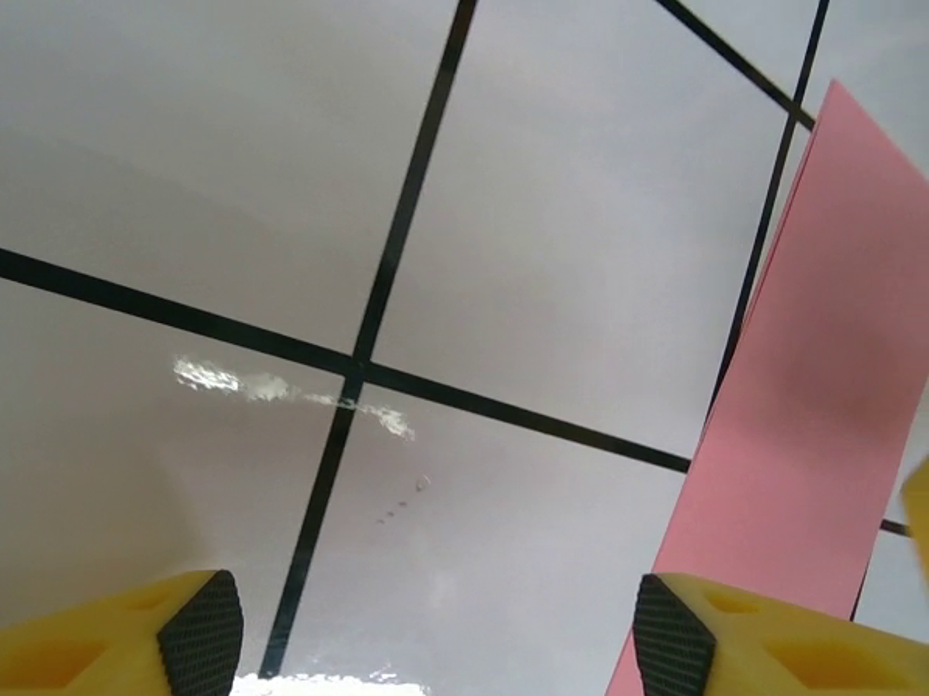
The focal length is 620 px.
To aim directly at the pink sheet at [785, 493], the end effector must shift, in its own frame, down.
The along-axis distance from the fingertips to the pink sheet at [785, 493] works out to 7.9 cm.
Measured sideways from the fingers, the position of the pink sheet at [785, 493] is 10.4 cm right.
